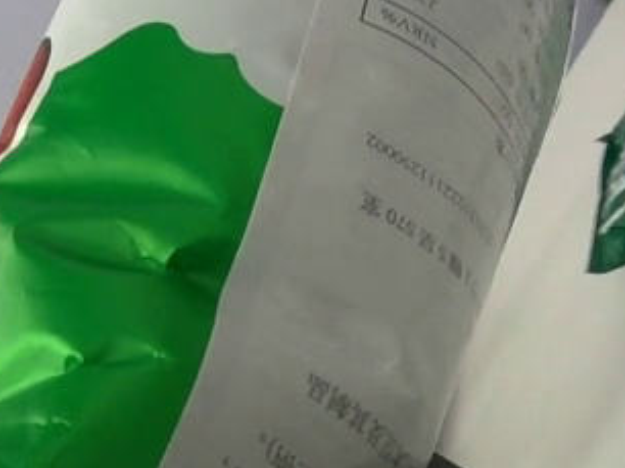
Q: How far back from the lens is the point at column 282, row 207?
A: 8.6 cm
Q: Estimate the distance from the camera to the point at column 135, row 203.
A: 8.4 cm
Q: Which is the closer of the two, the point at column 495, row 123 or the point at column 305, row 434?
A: the point at column 305, row 434
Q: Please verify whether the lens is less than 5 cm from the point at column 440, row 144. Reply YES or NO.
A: NO
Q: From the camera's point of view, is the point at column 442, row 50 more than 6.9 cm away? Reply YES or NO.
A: YES
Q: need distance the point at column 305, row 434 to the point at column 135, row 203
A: 3.0 cm
